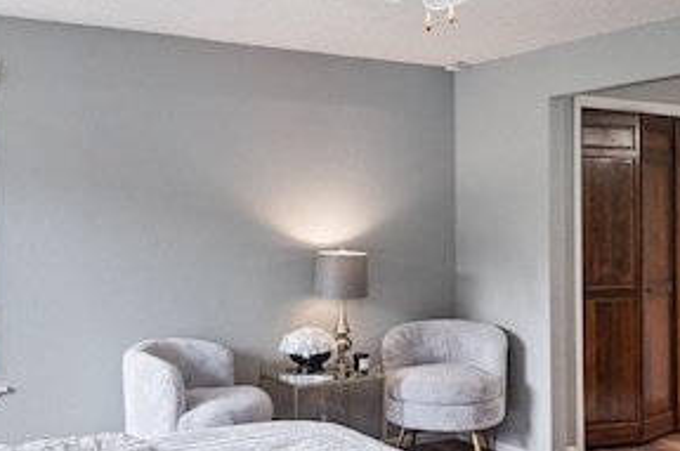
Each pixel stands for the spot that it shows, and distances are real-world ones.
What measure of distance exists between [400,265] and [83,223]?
1990mm

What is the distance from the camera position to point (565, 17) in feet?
13.9

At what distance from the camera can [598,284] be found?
530 centimetres

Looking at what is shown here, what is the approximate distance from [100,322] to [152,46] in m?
1.49

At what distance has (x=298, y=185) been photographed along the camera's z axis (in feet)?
17.0

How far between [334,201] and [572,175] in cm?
144

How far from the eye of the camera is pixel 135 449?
2.79 metres

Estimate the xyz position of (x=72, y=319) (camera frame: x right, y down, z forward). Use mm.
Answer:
(-1353, 476, 4520)

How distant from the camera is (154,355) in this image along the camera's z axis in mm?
4480

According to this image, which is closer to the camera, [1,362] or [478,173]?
[1,362]

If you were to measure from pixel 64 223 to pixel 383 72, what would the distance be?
2150 millimetres

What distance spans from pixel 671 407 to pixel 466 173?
2044 millimetres

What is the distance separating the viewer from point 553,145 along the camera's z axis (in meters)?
5.04

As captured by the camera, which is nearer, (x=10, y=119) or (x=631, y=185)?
(x=10, y=119)

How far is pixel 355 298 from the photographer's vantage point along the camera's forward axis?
16.5 ft

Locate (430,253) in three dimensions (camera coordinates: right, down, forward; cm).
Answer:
(60, 18, 567)

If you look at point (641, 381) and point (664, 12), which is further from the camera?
point (641, 381)

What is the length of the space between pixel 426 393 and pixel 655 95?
2.41m

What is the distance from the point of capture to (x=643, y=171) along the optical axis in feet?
18.0

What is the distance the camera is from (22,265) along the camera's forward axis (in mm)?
4401

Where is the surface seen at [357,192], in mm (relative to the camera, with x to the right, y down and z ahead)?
(116, -207, 5388)
